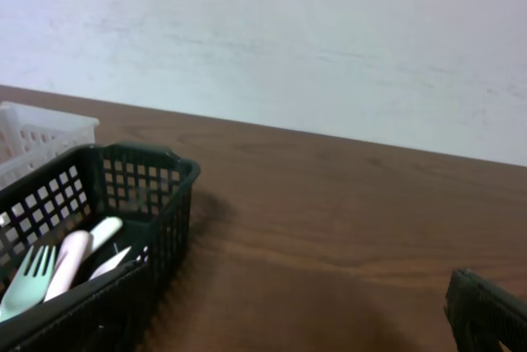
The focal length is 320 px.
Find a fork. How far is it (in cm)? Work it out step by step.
Location: (24, 293)
Opposite edges: (14, 277), (44, 294)
Size in pixels = √((44 - 14)² + (294 - 277)²) = 34 px
Real size ≈ 2.8 cm
Distance from the camera = focal length × real size / size in pixels = 320 × 2.8 / 34 = 26.4 cm
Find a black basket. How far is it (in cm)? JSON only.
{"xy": [125, 180], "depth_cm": 32.5}
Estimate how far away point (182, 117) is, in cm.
61.3
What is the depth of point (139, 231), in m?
0.336
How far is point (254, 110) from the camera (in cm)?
59.6
